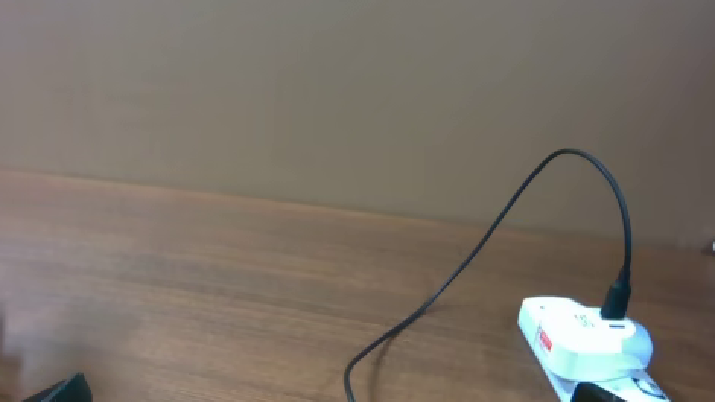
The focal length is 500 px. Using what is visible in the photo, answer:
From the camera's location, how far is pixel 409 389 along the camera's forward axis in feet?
1.165

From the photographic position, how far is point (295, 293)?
458 mm

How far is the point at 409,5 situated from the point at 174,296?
1.248ft

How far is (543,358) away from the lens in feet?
1.200

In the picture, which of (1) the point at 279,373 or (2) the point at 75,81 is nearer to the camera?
(1) the point at 279,373

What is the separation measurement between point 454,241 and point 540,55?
219mm

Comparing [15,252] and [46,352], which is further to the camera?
[15,252]

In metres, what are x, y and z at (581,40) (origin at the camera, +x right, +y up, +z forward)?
(0.227, 0.162, 0.520)

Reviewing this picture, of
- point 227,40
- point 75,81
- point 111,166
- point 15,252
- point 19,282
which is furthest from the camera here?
point 111,166

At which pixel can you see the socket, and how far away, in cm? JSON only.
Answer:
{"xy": [595, 338], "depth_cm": 33.5}

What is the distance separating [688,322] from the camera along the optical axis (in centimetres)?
45.6

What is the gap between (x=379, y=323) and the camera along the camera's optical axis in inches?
16.70

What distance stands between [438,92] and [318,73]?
0.458 ft

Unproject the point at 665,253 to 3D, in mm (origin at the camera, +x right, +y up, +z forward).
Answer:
(354, -61, 583)

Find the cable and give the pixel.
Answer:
(507, 210)

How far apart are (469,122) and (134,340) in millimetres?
412

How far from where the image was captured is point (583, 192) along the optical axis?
0.581 metres

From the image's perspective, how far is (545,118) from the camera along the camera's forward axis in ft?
1.821

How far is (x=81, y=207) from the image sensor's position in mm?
603
